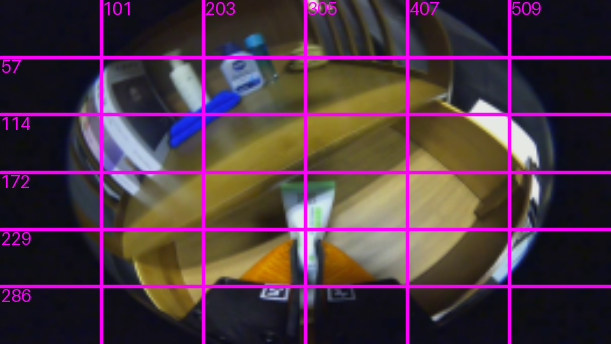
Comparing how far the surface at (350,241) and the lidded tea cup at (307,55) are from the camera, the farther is the lidded tea cup at (307,55).
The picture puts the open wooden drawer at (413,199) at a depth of 17.4 cm.
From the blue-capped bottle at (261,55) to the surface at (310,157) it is 27.1 cm.
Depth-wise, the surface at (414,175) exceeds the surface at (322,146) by 7.6 cm.
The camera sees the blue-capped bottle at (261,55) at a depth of 22.1 cm.
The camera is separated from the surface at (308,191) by 15.4 cm.
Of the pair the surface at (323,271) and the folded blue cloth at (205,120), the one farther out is the folded blue cloth at (205,120).
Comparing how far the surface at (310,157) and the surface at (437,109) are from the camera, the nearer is the surface at (310,157).
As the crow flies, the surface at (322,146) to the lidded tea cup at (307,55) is 26.9 cm.
